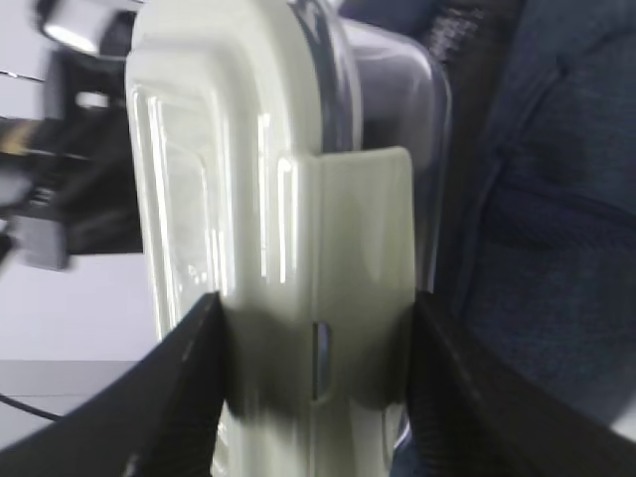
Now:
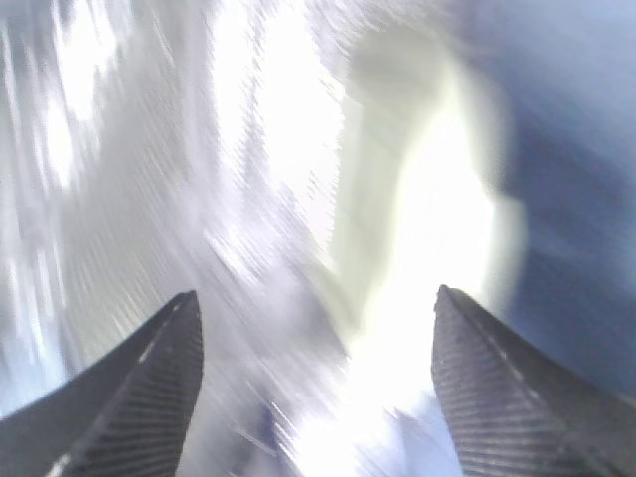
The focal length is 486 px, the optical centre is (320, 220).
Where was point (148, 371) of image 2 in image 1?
on the gripper
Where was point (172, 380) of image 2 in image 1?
on the gripper
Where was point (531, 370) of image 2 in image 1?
on the gripper
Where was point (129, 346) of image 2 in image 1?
on the gripper
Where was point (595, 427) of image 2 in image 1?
on the gripper
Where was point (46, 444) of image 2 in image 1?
on the gripper
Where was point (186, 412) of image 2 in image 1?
on the gripper
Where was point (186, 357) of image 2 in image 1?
on the gripper
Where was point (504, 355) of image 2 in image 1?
on the gripper
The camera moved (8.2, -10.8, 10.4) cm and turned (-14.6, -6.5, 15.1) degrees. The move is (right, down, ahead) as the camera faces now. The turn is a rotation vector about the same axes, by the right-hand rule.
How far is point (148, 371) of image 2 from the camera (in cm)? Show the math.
Same point in image 1: it moves with the camera, so can't triangulate
Depth ~ 8.6 cm
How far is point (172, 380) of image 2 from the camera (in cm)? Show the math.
Same point in image 1: it moves with the camera, so can't triangulate
Depth ~ 9.8 cm
